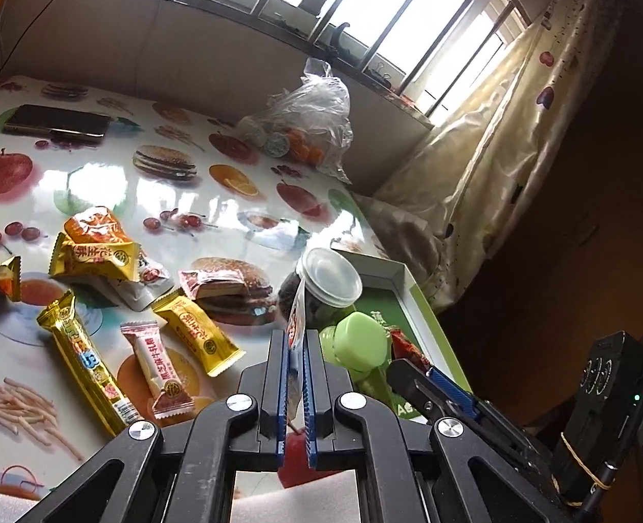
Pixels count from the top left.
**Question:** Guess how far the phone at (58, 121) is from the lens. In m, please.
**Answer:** roughly 0.288 m

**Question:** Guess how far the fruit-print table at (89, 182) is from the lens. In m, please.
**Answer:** roughly 0.274 m

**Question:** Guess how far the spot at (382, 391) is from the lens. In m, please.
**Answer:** roughly 0.279 m

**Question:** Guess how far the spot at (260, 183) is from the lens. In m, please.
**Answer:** roughly 0.474 m

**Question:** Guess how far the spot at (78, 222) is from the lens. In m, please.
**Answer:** roughly 0.232 m

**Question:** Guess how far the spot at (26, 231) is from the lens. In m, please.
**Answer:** roughly 0.191 m

